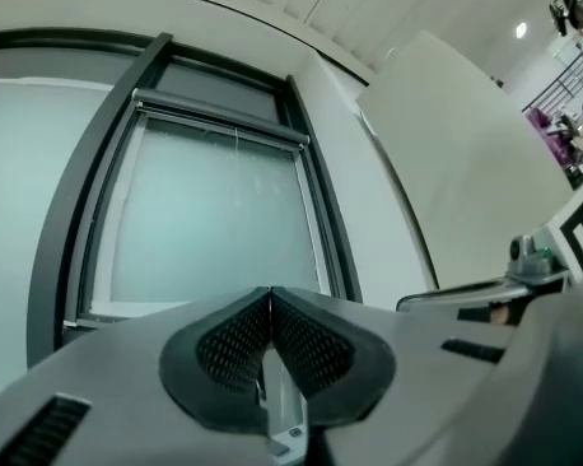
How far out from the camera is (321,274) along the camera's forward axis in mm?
756

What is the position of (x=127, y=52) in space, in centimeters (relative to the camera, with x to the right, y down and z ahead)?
(-98.2, -105.9, 58.8)

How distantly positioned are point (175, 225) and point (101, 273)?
10.17 inches

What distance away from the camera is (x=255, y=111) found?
1.05 meters

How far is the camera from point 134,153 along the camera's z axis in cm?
50.7

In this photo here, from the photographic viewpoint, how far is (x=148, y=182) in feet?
1.72

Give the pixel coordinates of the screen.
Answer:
(210,219)

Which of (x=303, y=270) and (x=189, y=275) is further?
(x=303, y=270)

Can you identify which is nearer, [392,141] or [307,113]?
[392,141]

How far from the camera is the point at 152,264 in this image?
1.565 ft

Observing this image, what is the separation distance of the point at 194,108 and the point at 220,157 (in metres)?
0.23

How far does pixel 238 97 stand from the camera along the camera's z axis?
3.330ft

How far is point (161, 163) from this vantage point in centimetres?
56.7

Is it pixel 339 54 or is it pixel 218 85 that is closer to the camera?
pixel 218 85

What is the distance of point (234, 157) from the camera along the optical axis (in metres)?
0.76

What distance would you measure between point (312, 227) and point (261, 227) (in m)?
0.22

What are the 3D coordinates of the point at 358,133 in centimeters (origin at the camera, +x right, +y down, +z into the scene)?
(28.5, -40.0, 70.7)

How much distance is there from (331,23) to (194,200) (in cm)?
174.3
